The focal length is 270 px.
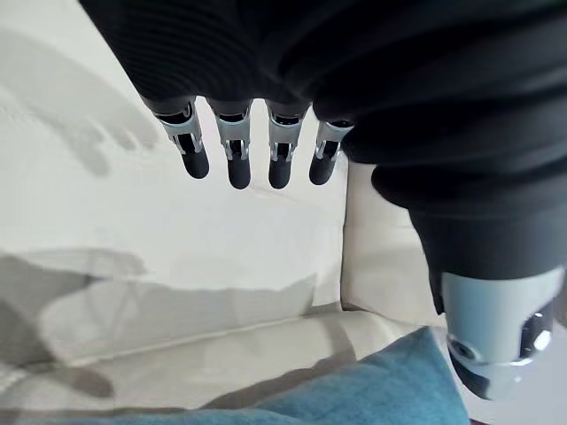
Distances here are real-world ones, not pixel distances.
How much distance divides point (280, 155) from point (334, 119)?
0.102m

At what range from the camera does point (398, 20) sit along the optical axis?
4.3 cm

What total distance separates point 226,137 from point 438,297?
12.7cm

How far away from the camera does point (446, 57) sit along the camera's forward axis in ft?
0.142

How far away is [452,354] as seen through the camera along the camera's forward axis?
91 mm

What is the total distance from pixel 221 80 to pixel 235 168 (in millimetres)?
96

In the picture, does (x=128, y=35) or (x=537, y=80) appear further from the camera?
(x=128, y=35)

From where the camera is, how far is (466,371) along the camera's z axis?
0.300 ft

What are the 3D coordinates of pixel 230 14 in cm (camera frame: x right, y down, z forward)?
(-1.2, -4.2, 5.4)

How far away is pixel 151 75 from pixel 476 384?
0.470 feet

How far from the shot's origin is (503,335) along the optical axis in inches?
2.94

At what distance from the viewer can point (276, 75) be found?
2.64 inches

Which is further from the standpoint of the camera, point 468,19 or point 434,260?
point 434,260

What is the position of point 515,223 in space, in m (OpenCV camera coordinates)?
(0.045, 0.001, 0.054)

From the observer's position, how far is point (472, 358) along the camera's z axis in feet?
0.278

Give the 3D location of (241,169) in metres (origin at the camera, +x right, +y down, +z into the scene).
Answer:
(-0.032, -0.033, 0.172)

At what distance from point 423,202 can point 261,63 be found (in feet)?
0.169

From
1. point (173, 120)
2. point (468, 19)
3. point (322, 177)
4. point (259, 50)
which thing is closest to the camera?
point (468, 19)

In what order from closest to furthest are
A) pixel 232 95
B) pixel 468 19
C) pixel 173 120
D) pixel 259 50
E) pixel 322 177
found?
1. pixel 468 19
2. pixel 259 50
3. pixel 232 95
4. pixel 173 120
5. pixel 322 177

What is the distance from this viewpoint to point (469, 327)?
79 mm

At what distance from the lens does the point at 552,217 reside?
5.3 centimetres
